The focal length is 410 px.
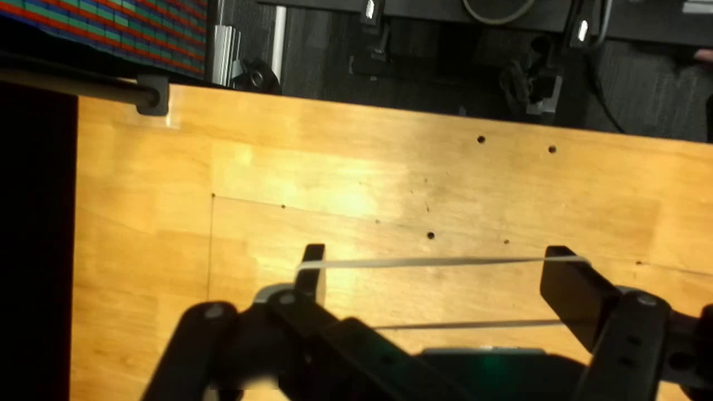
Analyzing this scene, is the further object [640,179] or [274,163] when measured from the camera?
[274,163]

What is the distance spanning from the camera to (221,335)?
9.9 centimetres

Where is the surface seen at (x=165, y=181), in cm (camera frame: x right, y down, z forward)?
(-27.6, -3.1, 58.1)

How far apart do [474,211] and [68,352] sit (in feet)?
2.212

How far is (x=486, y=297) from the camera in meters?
0.512

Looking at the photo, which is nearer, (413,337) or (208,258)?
(413,337)

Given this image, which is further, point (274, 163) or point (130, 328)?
point (130, 328)

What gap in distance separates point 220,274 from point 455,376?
549 millimetres

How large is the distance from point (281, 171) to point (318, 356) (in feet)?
1.539

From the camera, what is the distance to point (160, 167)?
58.0 centimetres

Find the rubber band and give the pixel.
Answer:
[423, 262]

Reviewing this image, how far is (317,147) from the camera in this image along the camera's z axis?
53.0 cm

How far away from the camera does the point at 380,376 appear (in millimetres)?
80

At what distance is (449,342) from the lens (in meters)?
0.528

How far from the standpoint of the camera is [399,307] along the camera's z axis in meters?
0.534

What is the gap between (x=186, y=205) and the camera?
580 millimetres

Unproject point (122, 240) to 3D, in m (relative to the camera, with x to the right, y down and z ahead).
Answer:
(-0.353, 0.056, 0.610)

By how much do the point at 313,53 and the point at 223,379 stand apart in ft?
4.576
